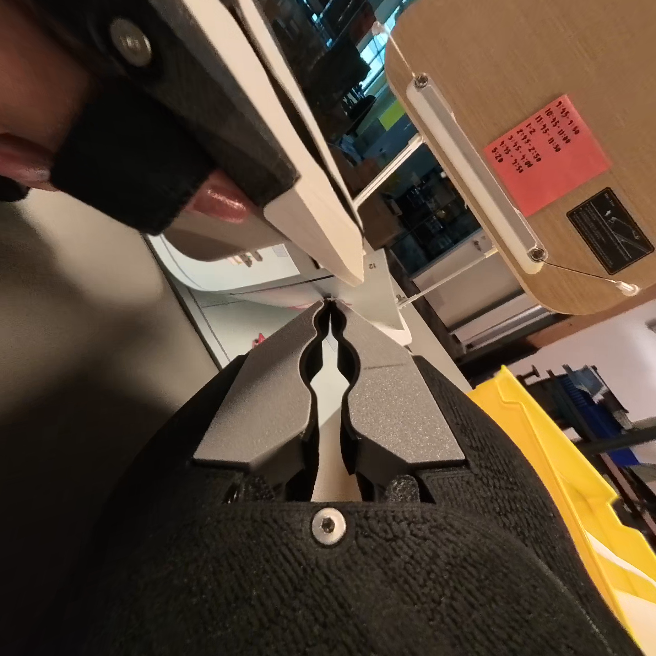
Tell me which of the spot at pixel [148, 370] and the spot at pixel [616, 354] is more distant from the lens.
the spot at pixel [616, 354]
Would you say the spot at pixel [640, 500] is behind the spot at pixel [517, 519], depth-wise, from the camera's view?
yes
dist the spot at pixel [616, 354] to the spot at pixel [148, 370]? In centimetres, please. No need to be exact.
558 centimetres
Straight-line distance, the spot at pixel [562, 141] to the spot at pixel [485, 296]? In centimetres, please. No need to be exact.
395 centimetres
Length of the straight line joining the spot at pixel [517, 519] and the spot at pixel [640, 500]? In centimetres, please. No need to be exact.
251 centimetres
